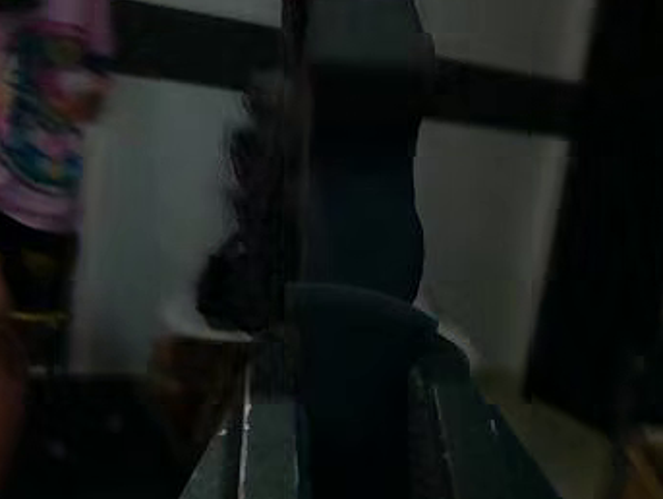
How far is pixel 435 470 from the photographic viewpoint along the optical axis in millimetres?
80

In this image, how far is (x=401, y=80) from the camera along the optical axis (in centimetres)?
12.2

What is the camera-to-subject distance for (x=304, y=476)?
3.00 inches

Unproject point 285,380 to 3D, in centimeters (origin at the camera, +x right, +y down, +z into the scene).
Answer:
(-0.5, 1.4, 8.8)

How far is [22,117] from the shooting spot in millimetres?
1423

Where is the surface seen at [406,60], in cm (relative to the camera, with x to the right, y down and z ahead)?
(1.2, -2.9, 12.2)

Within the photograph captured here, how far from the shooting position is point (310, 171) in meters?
0.118

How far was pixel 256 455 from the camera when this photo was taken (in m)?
0.078

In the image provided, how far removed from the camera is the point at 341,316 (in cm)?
9.4

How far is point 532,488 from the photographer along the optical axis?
3.08 inches

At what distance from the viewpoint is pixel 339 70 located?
0.120m
